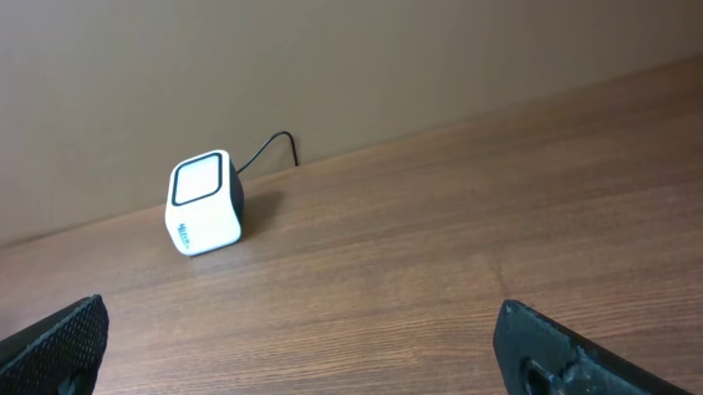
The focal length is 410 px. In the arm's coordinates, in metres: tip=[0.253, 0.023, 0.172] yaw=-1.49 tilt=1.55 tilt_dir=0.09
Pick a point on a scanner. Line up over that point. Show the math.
Scanner: pixel (207, 204)
Spot straight below the gripper: below the image
Gap right in the image ≈ -0.170 m
Gap up in the image ≈ 0.355 m
Image right, in the arm's axes = (cos(yaw), sin(yaw)) = (cos(-1.49), sin(-1.49)) = (0.081, -0.997)
Image up, in the arm's axes = (-sin(yaw), cos(yaw)) = (0.997, 0.081)
Move = gap right × image right + gap up × image up = -0.170 × (0.081, -0.997) + 0.355 × (0.997, 0.081) = (0.340, 0.198) m
New position = tip + move = (0.253, 0.023) + (0.340, 0.198) = (0.593, 0.221) m
Distance to move = √(0.340² + 0.198²) = 0.393 m
Lined up already (within 0.02 m)? 0.393 ≥ 0.02, so no
